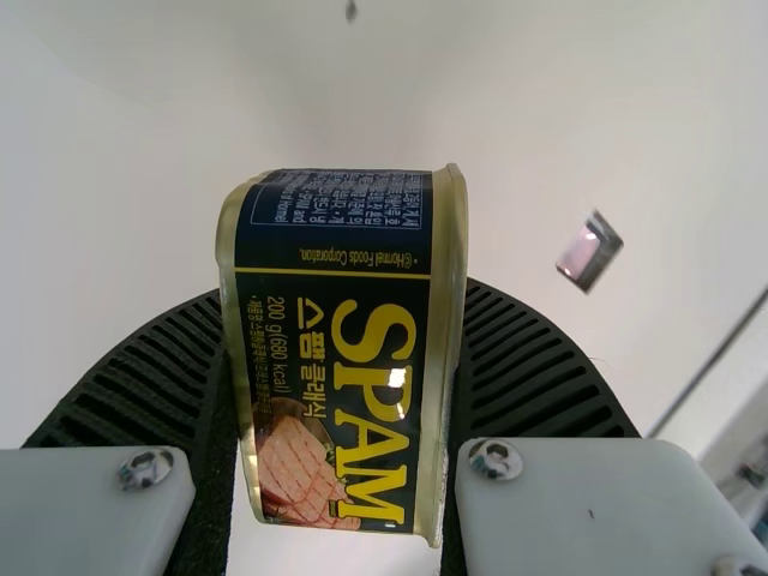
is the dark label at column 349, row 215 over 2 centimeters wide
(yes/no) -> Yes.
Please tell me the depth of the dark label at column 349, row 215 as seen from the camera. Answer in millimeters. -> 91 millimeters.
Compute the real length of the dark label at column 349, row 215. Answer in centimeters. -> 8.5 centimeters.
